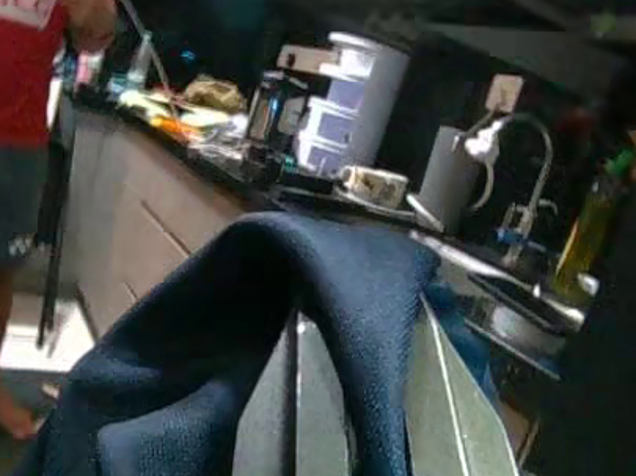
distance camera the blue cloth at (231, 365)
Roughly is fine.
Close to 0.1 m.

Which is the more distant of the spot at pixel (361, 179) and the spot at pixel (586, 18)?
Looks like the spot at pixel (361, 179).

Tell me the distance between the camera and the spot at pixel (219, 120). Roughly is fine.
Estimated at 1.7 m.

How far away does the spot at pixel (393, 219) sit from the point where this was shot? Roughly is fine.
Roughly 1.3 m from the viewpoint.

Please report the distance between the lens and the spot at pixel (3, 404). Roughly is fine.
It's roughly 1.3 m from the lens.

